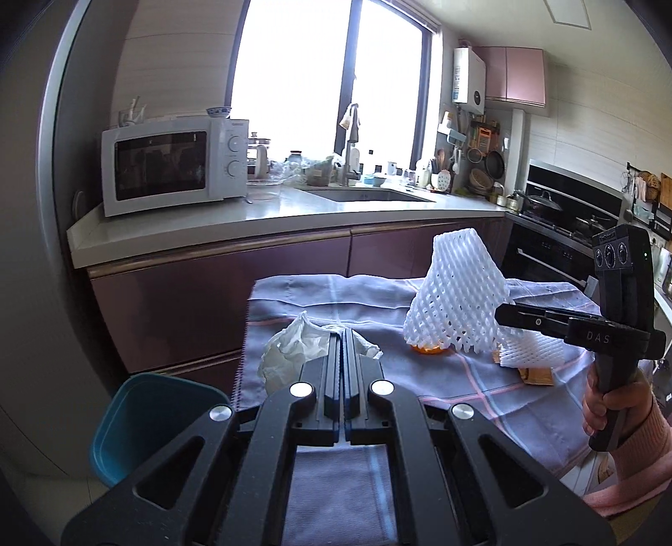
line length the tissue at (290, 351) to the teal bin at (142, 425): 35.4 centimeters
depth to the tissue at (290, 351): 12.2 centimeters
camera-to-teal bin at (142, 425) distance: 25.5 centimeters
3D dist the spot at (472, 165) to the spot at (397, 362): 217.1 centimeters
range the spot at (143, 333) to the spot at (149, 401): 28.4 centimeters
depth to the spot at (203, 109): 78.5 centimeters
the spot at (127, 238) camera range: 40.2 centimeters
